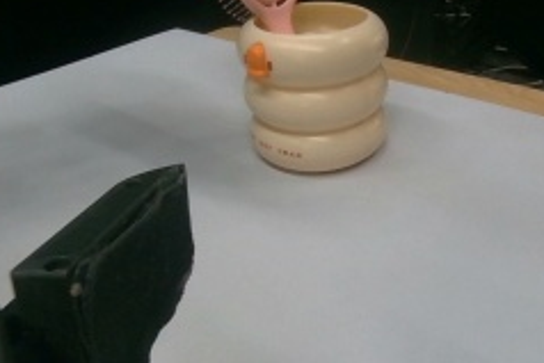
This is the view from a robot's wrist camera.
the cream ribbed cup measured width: 0.096 meters
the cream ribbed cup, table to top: 0.099 meters
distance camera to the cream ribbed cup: 0.316 meters
